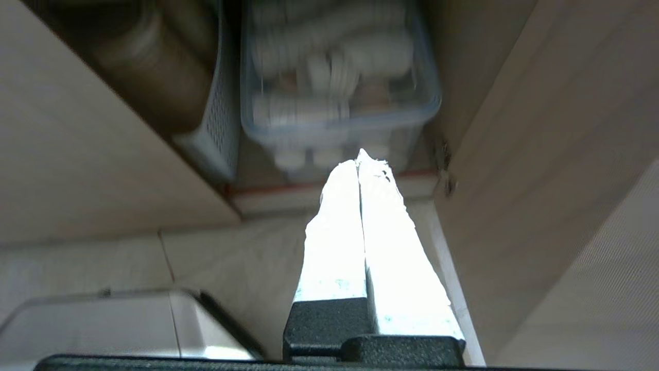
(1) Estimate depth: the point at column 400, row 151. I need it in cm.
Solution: The point at column 400, row 151 sits about 60.8 cm away.
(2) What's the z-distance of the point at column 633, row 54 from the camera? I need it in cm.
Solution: I'd estimate 20.9 cm.
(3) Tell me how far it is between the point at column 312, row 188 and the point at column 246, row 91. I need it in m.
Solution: My estimate is 0.230 m.
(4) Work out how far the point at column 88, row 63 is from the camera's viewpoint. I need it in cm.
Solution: Approximately 29.4 cm.
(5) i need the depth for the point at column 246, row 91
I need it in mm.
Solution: Somewhere near 528 mm.
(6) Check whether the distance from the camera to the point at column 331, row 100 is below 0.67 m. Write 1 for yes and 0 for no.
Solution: 1
